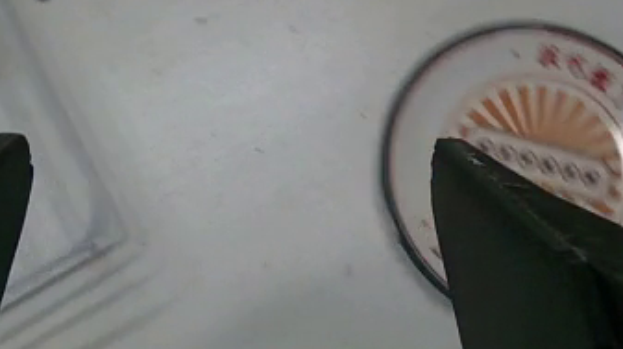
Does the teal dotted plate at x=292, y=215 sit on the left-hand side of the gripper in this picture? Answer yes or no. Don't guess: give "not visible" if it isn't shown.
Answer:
not visible
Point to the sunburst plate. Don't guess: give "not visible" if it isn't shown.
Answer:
x=540, y=157
